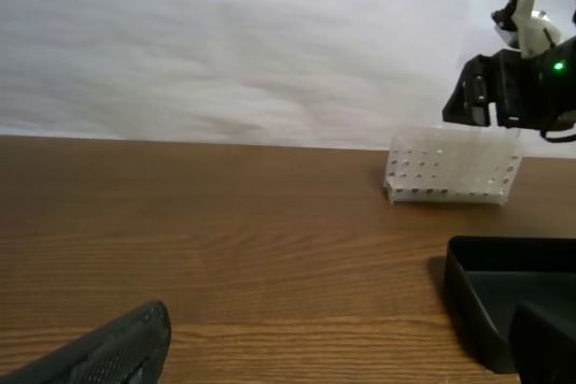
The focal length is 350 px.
1. Relative to my fingertips, how far to the side is the black tray at column 565, row 274?
9.5 in right, roughly.
2. The black tray at column 565, row 274: still ahead of the fingertips after they advance 17 in in the direction they face? Return a boolean.
false
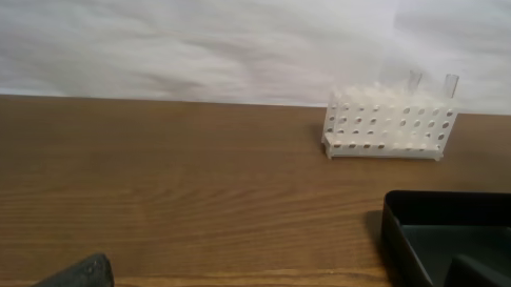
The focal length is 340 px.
3. Relative to my fingertips, how far to the side is the black tray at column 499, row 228?
9.5 in right, roughly.
4. The black tray: still ahead of the fingertips after they advance 20 in in the direction they face? Return a boolean.
false
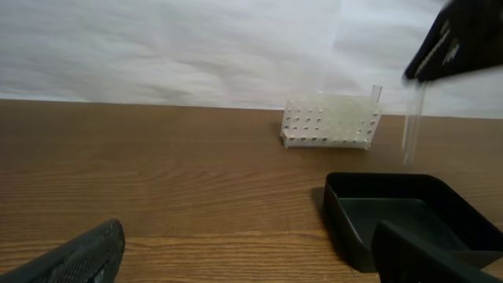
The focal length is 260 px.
5. Relative to my fingertips, how far to the side is the black tray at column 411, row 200?
9.4 in right, roughly.
6. The black tray: still ahead of the fingertips after they advance 19 in in the direction they face? Return a boolean.
false
